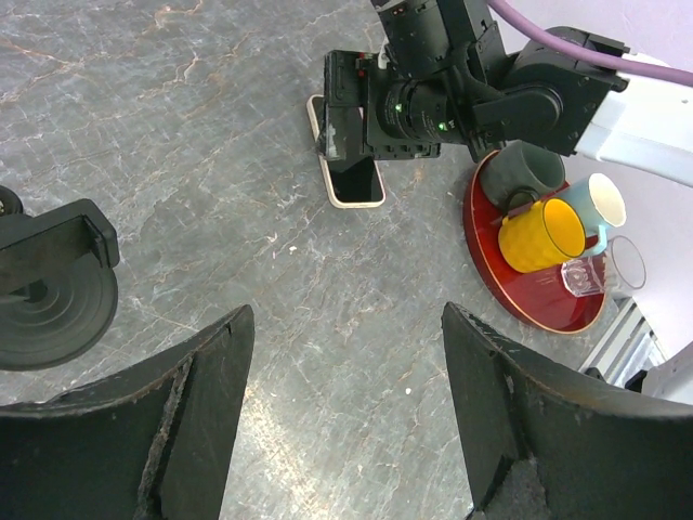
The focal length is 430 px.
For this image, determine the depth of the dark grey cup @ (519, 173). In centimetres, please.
57.8 cm
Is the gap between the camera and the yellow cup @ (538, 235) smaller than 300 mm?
Nope
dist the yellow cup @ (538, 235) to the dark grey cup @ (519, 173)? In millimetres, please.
90 mm
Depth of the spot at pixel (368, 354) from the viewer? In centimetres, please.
46.4 cm
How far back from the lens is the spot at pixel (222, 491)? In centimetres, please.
11.5 cm
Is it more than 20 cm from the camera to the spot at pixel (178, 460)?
Nope
